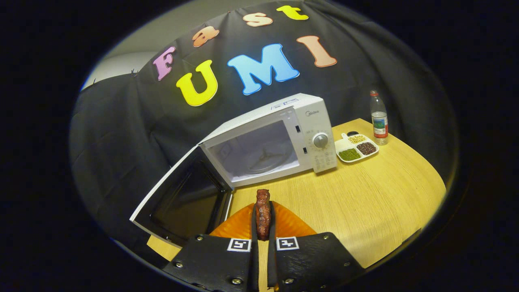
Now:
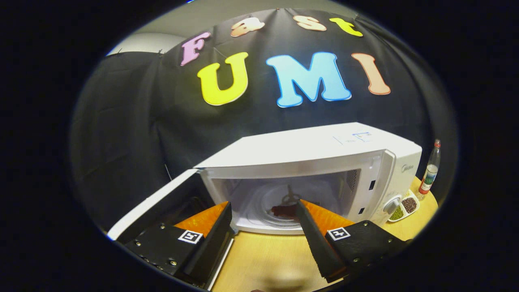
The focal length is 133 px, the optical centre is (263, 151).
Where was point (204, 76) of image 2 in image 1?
[182, 85]
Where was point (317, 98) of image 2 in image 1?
[272, 82]
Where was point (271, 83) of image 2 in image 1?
[235, 79]
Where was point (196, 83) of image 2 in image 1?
[178, 92]
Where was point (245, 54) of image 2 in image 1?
[210, 61]
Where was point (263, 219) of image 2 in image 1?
[248, 173]
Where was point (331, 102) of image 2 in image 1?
[284, 82]
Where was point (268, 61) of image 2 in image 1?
[229, 63]
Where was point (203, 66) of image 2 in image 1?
[179, 77]
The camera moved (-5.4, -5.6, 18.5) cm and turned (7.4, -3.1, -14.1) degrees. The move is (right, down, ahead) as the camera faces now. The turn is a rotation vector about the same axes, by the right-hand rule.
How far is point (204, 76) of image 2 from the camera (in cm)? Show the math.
Match in image 1: (182, 85)
Lens distortion: too large to triangulate
Depth ≈ 57.0 cm
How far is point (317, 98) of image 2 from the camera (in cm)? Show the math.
Match in image 1: (272, 82)
Lens distortion: too large to triangulate
Depth ≈ 49.0 cm
